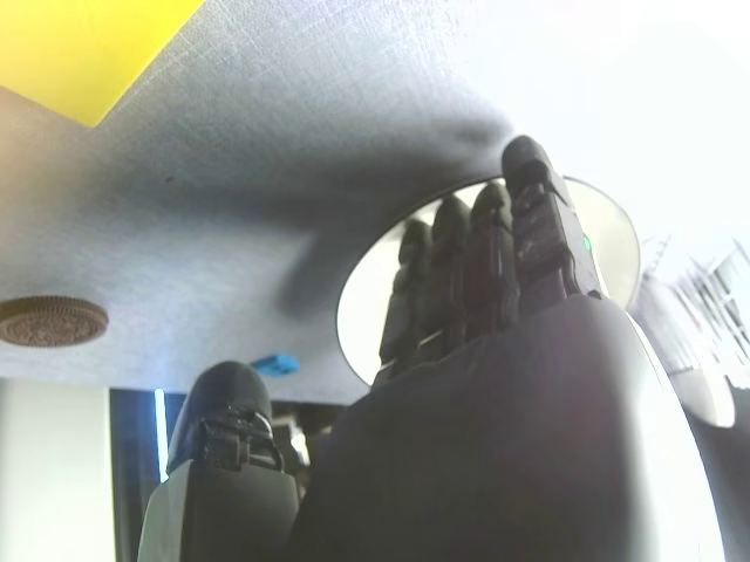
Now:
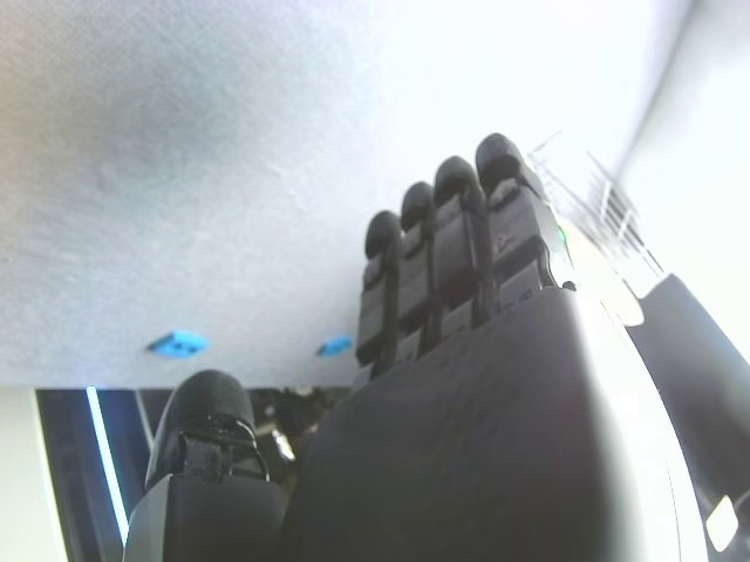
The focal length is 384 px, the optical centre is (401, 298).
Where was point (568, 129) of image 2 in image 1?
[719, 216]
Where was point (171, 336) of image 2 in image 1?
[274, 358]
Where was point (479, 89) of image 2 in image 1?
[665, 176]
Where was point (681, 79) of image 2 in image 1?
out of view
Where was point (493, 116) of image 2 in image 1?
[662, 200]
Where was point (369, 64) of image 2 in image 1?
[583, 148]
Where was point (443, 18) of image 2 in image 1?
[673, 111]
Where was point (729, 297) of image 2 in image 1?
out of view
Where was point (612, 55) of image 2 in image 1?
out of view
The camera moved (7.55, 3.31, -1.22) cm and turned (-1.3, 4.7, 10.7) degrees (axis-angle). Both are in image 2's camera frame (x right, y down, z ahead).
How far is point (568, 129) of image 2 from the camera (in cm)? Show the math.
Match in image 1: (719, 216)
Lens distortion: small
Corrected for the turn = (719, 216) rotated by (1.3, -4.7, -10.7) degrees = (651, 160)
Shift in x = 651 - 568 = 83 px
Pixels from centre = 651 - 401 = 250 px
Depth = (focal length × move right - pixels from centre × move ahead) / shift = (384 × 7.55 - 250 × (-1.22)) / 83 = (2899.2 - (-305)) / 83 = 3204.2 / 83 = 38.6 cm
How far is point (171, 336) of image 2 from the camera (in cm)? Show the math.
Match in image 1: (274, 358)
Lens distortion: small
Corrected for the turn = (274, 358) rotated by (1.3, -4.7, -10.7) degrees = (252, 377)
Shift in x = 252 - 171 = 81 px
Pixels from centre = 252 - 401 = -149 px
Depth = (focal length × move right - pixels from centre × move ahead) / shift = (384 × 7.55 - (-149) × (-1.22)) / 81 = (2899.2 - 181.78) / 81 = 2717.42 / 81 = 33.5 cm
